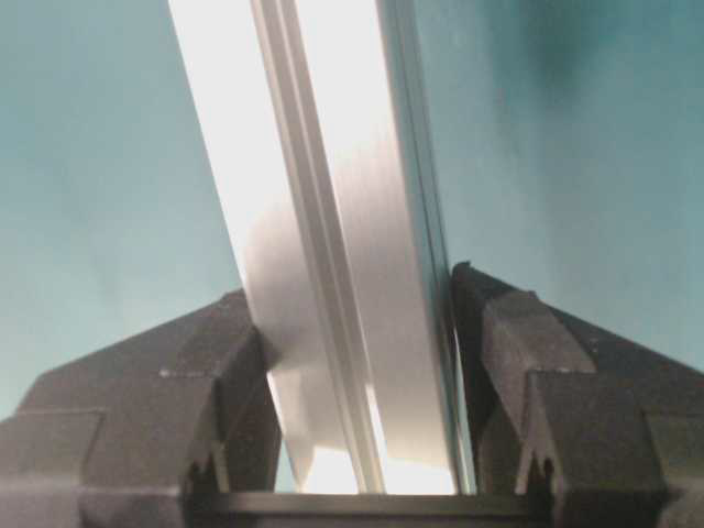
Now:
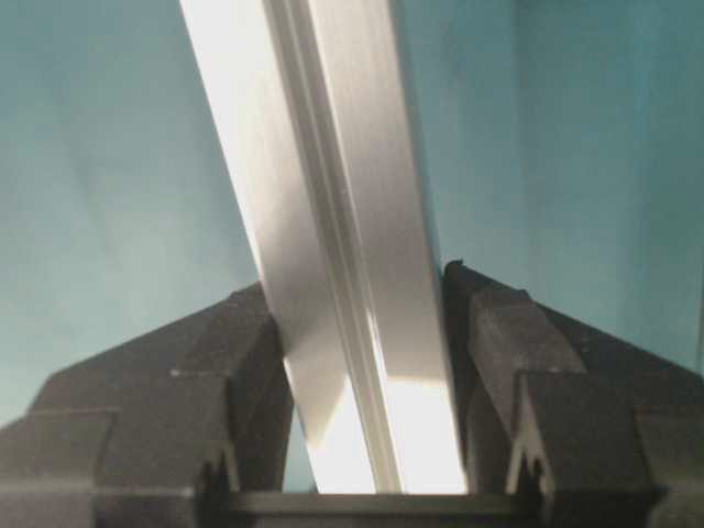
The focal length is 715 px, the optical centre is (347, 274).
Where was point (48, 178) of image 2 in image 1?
[86, 303]
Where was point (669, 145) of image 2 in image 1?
out of view
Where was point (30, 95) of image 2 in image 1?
[62, 220]
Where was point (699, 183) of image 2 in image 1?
out of view
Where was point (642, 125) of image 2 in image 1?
out of view
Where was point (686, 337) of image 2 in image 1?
out of view
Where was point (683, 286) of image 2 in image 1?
out of view
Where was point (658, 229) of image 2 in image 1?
out of view
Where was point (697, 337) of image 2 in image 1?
out of view
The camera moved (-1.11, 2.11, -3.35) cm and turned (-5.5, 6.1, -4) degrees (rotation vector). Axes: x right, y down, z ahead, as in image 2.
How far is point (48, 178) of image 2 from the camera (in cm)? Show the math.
Same point in image 1: (86, 303)
Lens distortion: small
Without the rotation = (86, 303) rotated by (5.5, -6.1, 4) degrees = (-4, 212)
Disparity in x = -4 − 48 = -52 px
Pixels from centre = -4 − 347 = -351 px
Depth = (focal length × move right − pixels from centre × move ahead) ÷ disparity = (715 × (-1.11) − (-351) × (-3.35)) ÷ (-52) = (-793.65 − 1175.85) ÷ (-52) = -1969.5 ÷ (-52) = 37.9 cm
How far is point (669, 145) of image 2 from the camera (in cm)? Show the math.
Same point in image 1: out of view, so can't triangulate
Depth ≈ 33.8 cm
